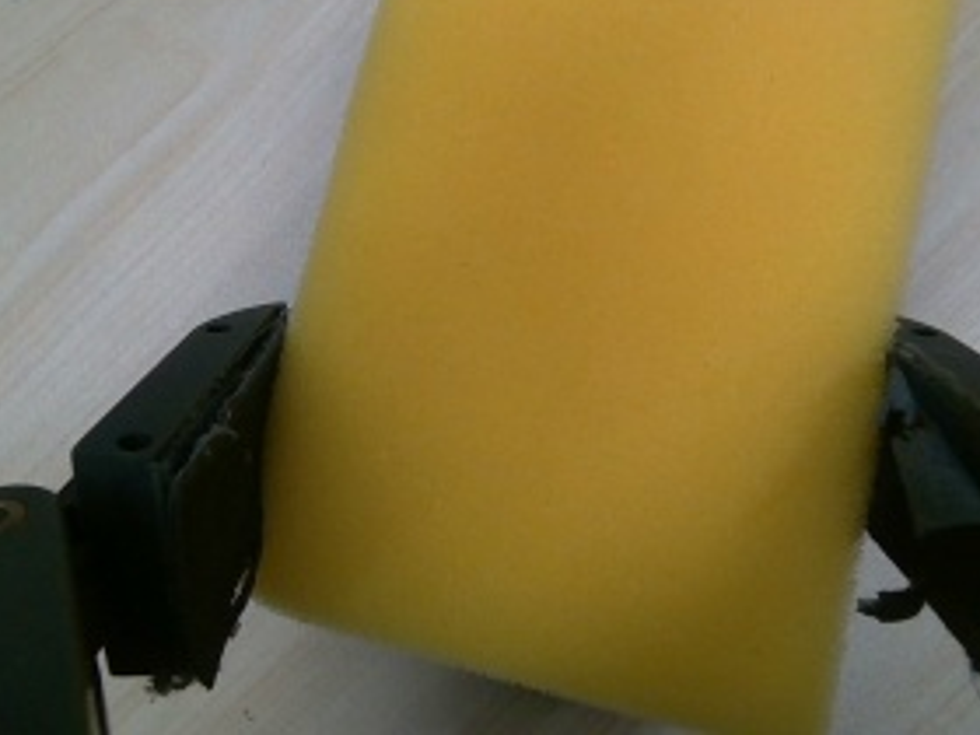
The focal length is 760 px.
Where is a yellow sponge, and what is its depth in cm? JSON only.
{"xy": [579, 393], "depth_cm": 8.1}
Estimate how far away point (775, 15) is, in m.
0.08
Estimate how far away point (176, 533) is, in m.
0.07
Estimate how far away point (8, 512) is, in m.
0.07
